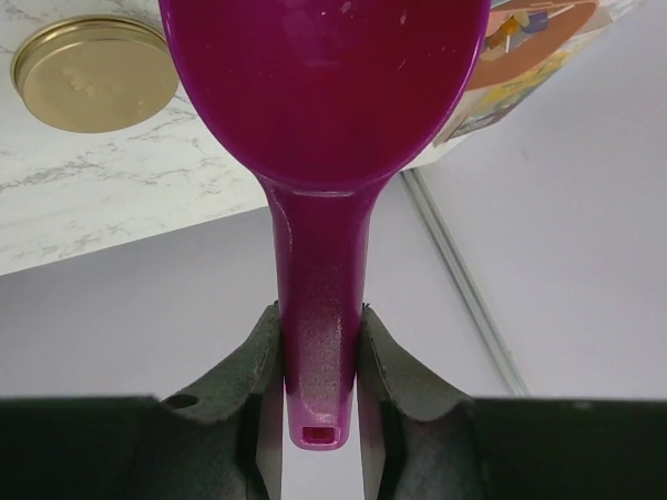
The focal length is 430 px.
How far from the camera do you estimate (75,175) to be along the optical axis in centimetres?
32.9

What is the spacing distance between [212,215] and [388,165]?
1.598 ft

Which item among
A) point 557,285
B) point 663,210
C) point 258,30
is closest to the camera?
point 258,30

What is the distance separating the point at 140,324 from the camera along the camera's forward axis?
547 mm

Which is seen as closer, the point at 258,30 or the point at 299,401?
the point at 258,30

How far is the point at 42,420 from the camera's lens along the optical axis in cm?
3.2

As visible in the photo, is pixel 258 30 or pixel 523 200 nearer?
pixel 258 30

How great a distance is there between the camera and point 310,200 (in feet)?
0.309

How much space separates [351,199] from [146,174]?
0.331 meters

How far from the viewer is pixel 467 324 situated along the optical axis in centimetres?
78.9

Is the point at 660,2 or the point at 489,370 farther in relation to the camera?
the point at 489,370

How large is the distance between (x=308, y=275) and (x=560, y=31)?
39.9 cm

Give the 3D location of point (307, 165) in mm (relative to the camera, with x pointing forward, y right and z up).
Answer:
(88, -5, 17)

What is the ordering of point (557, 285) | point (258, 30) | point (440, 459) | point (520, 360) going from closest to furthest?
point (440, 459) < point (258, 30) < point (557, 285) < point (520, 360)

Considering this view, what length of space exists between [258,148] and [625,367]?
2.336 feet

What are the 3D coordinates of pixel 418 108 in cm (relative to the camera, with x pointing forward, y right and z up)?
(8.5, 1.7, 2.8)

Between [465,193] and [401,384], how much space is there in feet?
2.402

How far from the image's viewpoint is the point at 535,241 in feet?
2.237

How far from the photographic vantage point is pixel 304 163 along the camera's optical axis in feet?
0.288

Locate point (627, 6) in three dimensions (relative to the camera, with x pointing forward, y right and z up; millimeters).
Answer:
(492, 334, 277)

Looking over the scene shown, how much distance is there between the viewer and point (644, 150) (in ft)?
1.749

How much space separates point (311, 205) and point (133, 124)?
0.235 metres

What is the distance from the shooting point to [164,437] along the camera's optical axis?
0.040m
